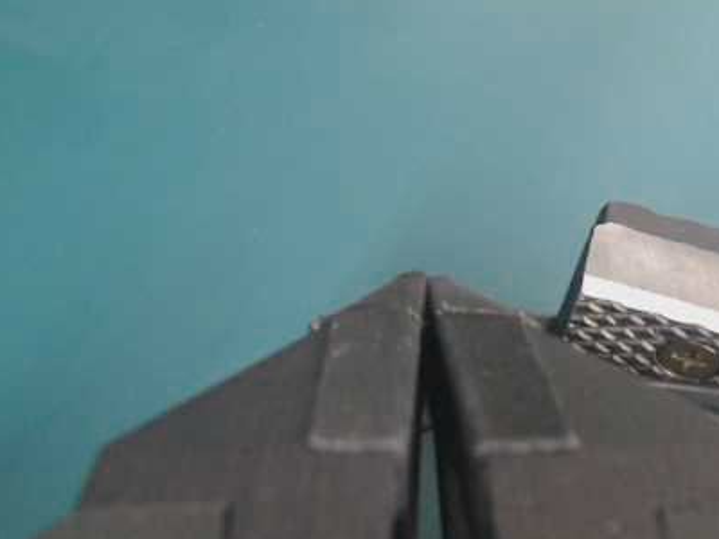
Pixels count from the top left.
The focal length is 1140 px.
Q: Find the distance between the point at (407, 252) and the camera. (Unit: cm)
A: 25.0
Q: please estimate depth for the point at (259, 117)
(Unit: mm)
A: 270
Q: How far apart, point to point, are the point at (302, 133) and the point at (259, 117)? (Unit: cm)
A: 1.1
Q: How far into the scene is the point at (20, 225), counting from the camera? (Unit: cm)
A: 24.5
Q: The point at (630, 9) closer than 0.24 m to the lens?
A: No.
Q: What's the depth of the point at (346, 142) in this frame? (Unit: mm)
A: 267
